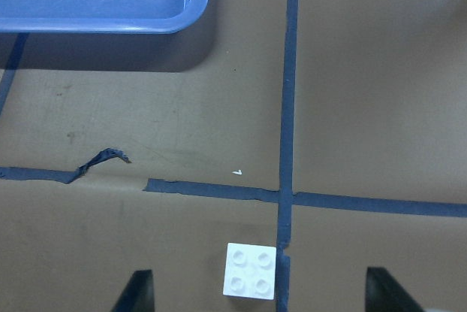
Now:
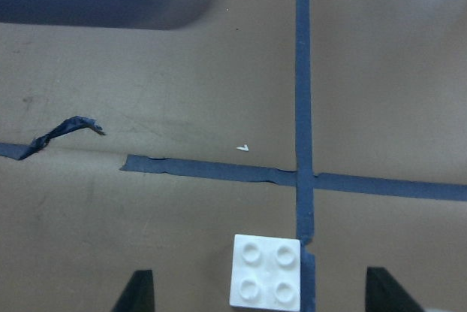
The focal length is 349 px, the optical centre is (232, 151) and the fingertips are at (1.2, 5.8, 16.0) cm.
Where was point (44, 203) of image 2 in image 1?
[87, 217]
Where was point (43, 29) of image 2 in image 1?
[79, 74]
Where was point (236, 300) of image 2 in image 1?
[228, 291]
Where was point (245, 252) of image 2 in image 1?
[235, 256]
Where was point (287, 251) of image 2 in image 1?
[266, 256]
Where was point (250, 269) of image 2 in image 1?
[238, 269]
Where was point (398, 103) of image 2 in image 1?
[366, 132]
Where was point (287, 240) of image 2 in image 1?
[267, 247]
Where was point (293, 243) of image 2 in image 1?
[270, 250]
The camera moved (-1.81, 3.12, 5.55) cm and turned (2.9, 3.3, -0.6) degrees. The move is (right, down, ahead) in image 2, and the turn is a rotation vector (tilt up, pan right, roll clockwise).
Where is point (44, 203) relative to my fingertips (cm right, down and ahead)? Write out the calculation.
Same point in image 1: (87, 217)
Lens distortion: small
Corrected for the turn = (87, 217) rotated by (-2.9, -3.3, 0.6) degrees = (60, 236)
Shift in y = 236 - 203 = 33 px
Pixels from centre = 236 - 151 = 85 px
Depth = (focal length × move down - pixels from centre × move ahead) / shift = (349 × 3.12 - 85 × 5.55) / 33 = (1088.88 - 471.75) / 33 = 617.13 / 33 = 18.7 cm
Right of the camera = (x - centre x) × depth / focal length = (44 - 232) × 18.7 / 349 = -10.1 cm
Down from the camera = (y - centre y) × depth / focal length = (203 - 151) × 18.7 / 349 = 2.8 cm
Offset = (right, down, depth) - fingertips = (-10.1, 2.8, 18.7) - (1.2, 5.8, 16.0) = (-11.3, -3.0, 2.7) cm
Between the fingers? no
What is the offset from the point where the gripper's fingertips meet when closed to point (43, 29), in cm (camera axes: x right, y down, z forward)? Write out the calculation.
Same point in image 1: (79, 74)
Lens distortion: small
Corrected for the turn = (79, 74) rotated by (-2.9, -3.3, 0.6) degrees = (57, 89)
Shift in y = 89 - 29 = 60 px
Pixels from centre = 89 - 151 = -62 px
Depth = (focal length × move down - pixels from centre × move ahead) / shift = (349 × 3.12 - (-62) × 5.55) / 60 = (1088.88 - (-344.1)) / 60 = 1432.98 / 60 = 23.9 cm
Right of the camera = (x - centre x) × depth / focal length = (43 - 232) × 23.9 / 349 = -12.9 cm
Down from the camera = (y - centre y) × depth / focal length = (29 - 151) × 23.9 / 349 = -8.4 cm
Offset = (right, down, depth) - fingertips = (-12.9, -8.4, 23.9) - (1.2, 5.8, 16.0) = (-14.1, -14.2, 7.9) cm
Between the fingers? no
